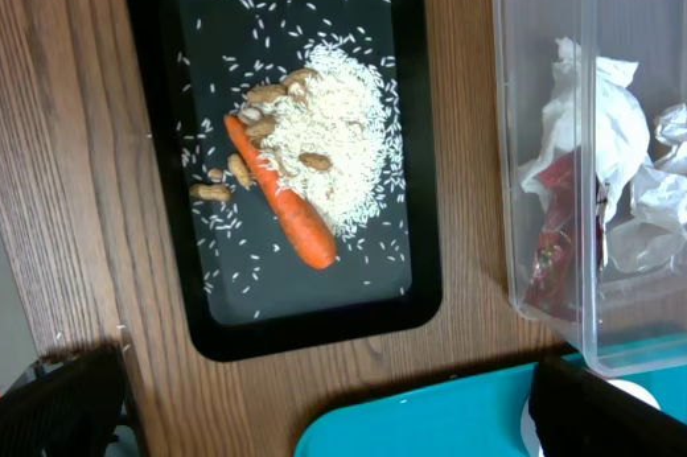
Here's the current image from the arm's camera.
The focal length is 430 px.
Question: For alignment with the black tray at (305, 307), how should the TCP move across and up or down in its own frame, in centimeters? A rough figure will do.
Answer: 2 cm left and 14 cm down.

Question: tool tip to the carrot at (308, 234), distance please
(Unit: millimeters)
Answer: 217 mm.

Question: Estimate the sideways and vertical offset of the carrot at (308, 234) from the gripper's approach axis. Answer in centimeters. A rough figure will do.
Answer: 2 cm left and 7 cm down.

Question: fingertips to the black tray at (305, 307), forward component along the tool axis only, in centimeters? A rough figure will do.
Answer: 21 cm.

